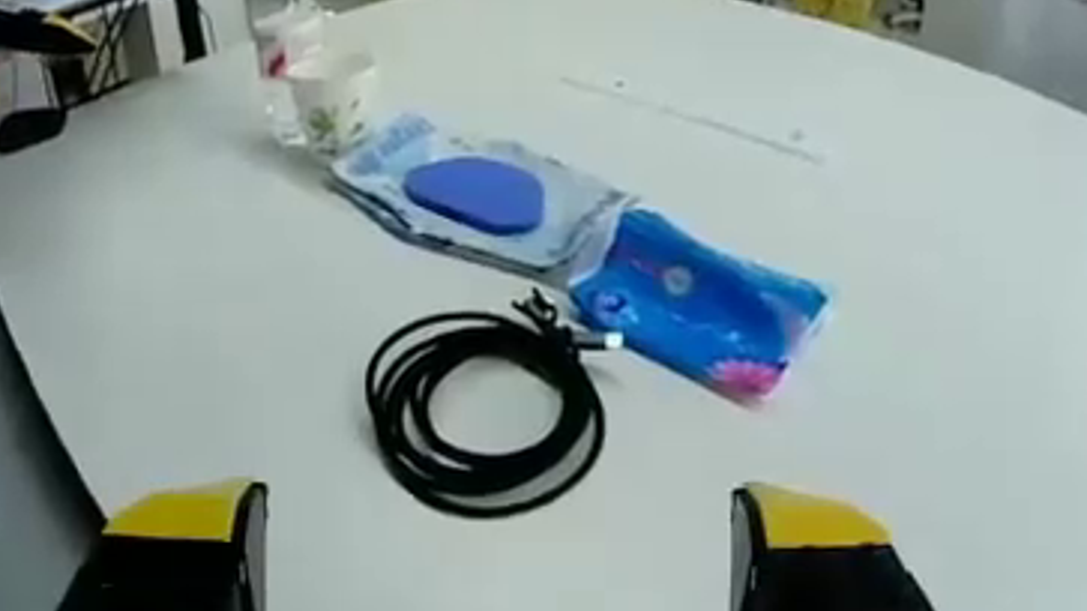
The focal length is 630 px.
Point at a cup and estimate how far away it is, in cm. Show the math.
Pixel: (330, 85)
Edges: (294, 101), (375, 101)
Size in the image = 375 - 294 = 81 px
Physical size ≈ 6.5 cm
Distance = focal length × physical size / size in the image = 630 × 6.5 / 81 = 50.6 cm
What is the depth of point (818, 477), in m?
0.254
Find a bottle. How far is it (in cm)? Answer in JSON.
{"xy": [285, 13], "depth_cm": 48.4}
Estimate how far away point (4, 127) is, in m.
0.574
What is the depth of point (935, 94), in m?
0.700
